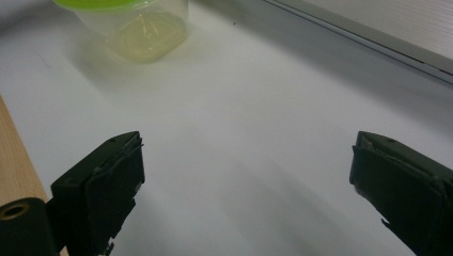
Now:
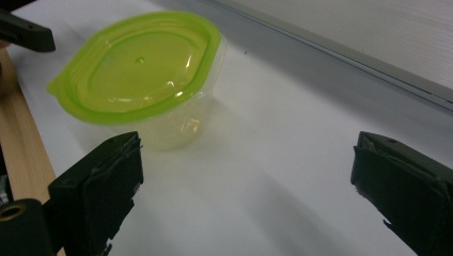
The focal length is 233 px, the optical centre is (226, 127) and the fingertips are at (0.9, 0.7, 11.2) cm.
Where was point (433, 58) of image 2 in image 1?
[426, 26]
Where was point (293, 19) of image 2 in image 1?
out of view
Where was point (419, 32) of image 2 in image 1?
[412, 1]
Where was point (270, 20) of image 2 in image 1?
out of view
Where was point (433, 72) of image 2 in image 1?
[427, 40]
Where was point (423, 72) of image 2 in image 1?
[417, 40]
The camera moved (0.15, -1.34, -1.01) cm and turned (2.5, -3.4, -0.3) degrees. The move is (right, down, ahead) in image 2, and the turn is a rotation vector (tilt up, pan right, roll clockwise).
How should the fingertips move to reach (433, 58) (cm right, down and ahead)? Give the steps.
Match in image 1: (426, 26)
Lens distortion: small
Without the rotation = (426, 26) rotated by (-2.5, 3.4, 0.3) degrees = (448, 34)
Shift in y = 34 - 58 = -24 px
Pixels from centre = 34 - 127 = -93 px
Depth = (focal length * move down - pixels from centre * move ahead) / shift = (233 * (-1.34) - (-93) * (-1.01)) / (-24) = (-312.22 - 93.93) / (-24) = -406.15 / (-24) = 16.9 cm
Right of the camera ~ 15.2 cm
Down from the camera ~ -5.1 cm
Offset = (right, down, depth) - fingertips = (15.2, -5.1, 16.9) - (0.9, 0.7, 11.2) = (14.3, -5.8, 5.7) cm
Between the fingers? no
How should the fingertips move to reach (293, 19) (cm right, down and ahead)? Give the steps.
Match in image 1: out of view, so can't triangulate
Depth ~ 22.2 cm
Right of the camera = (x - centre x) * depth / focal length = (293 - 226) * 22.2 / 233 = 6.4 cm
Down from the camera = (y - centre y) * depth / focal length = (19 - 127) * 22.2 / 233 = -10.3 cm
Offset = (right, down, depth) - fingertips = (6.4, -10.3, 22.2) - (0.9, 0.7, 11.2) = (5.5, -11.0, 11.0) cm
Between the fingers? no
